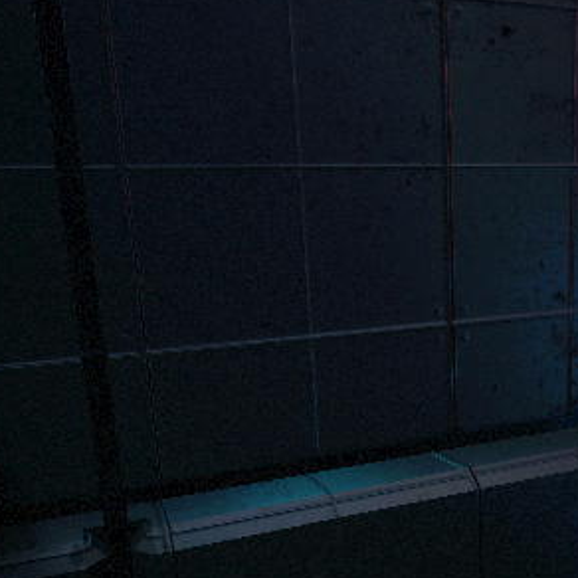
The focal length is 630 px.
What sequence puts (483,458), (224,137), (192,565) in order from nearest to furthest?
(192,565) < (224,137) < (483,458)

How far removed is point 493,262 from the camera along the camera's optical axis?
3.23 metres

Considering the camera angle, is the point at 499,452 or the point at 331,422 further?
the point at 499,452

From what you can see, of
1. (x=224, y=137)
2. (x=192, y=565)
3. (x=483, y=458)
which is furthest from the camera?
(x=483, y=458)

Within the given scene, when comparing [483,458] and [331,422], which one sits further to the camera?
[483,458]

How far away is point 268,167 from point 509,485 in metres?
1.92

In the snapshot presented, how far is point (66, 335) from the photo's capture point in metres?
2.62

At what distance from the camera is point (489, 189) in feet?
10.6

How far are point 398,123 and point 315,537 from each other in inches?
76.0

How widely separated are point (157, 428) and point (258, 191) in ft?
3.66

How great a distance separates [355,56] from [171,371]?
1602 mm

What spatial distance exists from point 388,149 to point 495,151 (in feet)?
1.91

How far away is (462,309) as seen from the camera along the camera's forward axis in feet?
10.4

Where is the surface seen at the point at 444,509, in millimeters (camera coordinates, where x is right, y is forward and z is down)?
(757, 2910, 1070)

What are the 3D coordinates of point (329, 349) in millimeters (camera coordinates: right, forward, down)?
(194, 2960, 291)

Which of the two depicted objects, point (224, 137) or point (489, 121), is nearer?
point (224, 137)

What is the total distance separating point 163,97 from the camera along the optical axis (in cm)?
275

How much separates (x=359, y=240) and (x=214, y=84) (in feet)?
2.94

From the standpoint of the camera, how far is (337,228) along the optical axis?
117 inches

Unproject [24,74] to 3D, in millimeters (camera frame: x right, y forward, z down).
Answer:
(-978, 2596, -774)

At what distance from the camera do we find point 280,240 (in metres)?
2.89

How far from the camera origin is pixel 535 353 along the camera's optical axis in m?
3.32

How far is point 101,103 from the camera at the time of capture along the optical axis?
105 inches
